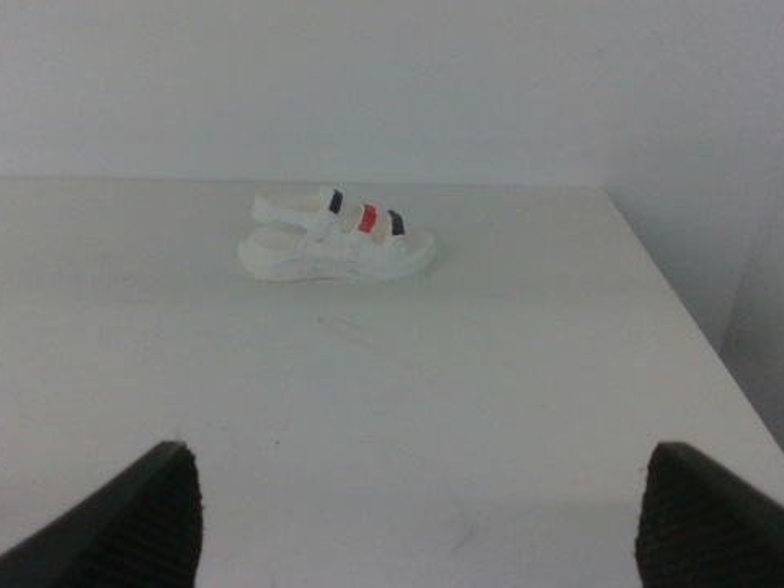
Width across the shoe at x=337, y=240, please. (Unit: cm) About 5.8 cm across.
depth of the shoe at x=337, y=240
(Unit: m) Its depth is about 0.472 m.
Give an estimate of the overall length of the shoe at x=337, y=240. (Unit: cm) Roughly 12.6 cm at its longest.
